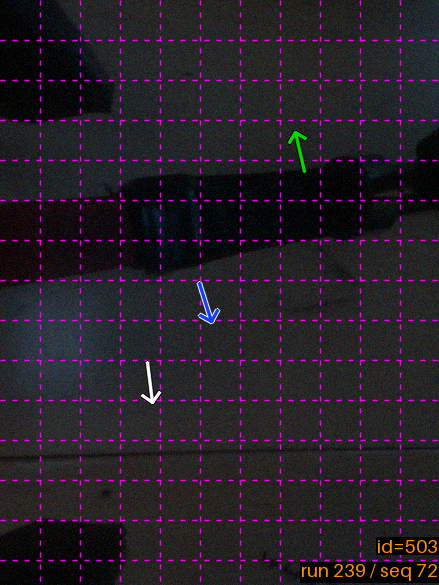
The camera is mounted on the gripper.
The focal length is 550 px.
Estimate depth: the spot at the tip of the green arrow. Approx. 0.280 m
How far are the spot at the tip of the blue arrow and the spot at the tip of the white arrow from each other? Approx. 0.047 m
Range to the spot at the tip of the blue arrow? Approx. 0.263 m
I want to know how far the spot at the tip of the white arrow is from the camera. Approx. 0.253 m
